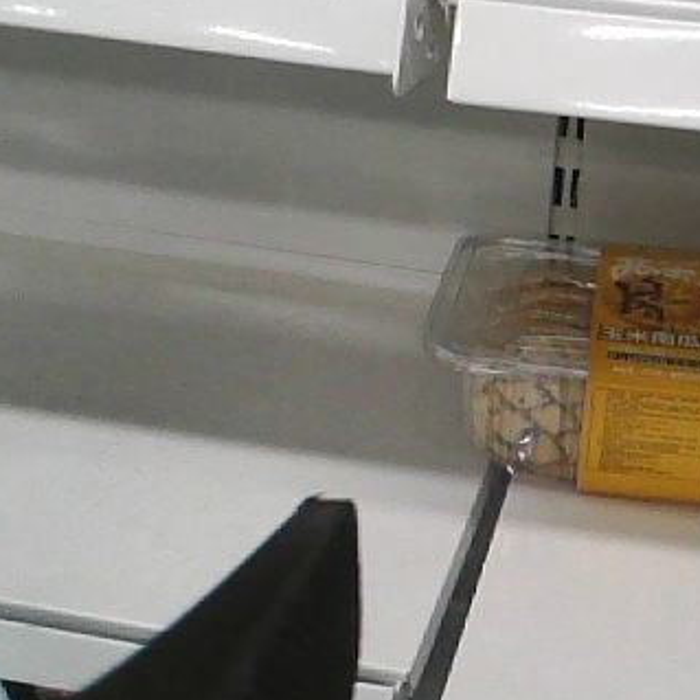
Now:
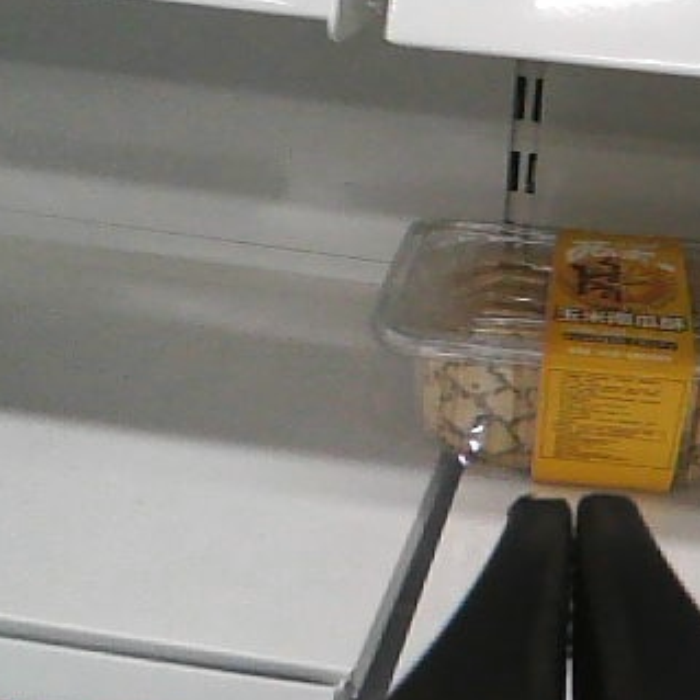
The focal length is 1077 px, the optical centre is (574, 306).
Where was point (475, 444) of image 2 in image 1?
[522, 455]
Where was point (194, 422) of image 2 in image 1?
[252, 430]
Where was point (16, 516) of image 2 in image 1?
[88, 521]
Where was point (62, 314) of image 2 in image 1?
[127, 323]
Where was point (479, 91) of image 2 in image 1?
hidden
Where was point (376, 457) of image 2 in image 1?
[425, 466]
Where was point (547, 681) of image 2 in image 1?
on the gripper
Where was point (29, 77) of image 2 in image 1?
[96, 94]
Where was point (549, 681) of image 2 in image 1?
on the gripper
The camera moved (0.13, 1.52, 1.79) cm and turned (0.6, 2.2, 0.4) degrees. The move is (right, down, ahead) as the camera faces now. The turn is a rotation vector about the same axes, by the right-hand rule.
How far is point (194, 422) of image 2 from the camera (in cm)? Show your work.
Match in image 1: (252, 430)
Lens distortion: small
Corrected for the turn = (252, 430) rotated by (-0.6, -2.2, -0.4) degrees = (207, 445)
Shift in y = 445 − 422 = 23 px
Pixels from centre = 445 − 306 = 139 px
Depth = (focal length × move down − pixels from centre × move ahead) ÷ shift = (1077 × 1.52 − 139 × 1.79) ÷ 23 = (1637.04 − 248.81) ÷ 23 = 1388.23 ÷ 23 = 60.4 cm
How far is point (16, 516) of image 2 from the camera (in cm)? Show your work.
Match in image 1: (88, 521)
Lens distortion: small
Corrected for the turn = (88, 521) rotated by (-0.6, -2.2, -0.4) degrees = (38, 540)
Shift in y = 540 − 516 = 24 px
Pixels from centre = 540 − 306 = 234 px
Depth = (focal length × move down − pixels from centre × move ahead) ÷ shift = (1077 × 1.52 − 234 × 1.79) ÷ 24 = (1637.04 − 418.86) ÷ 24 = 1218.18 ÷ 24 = 50.8 cm
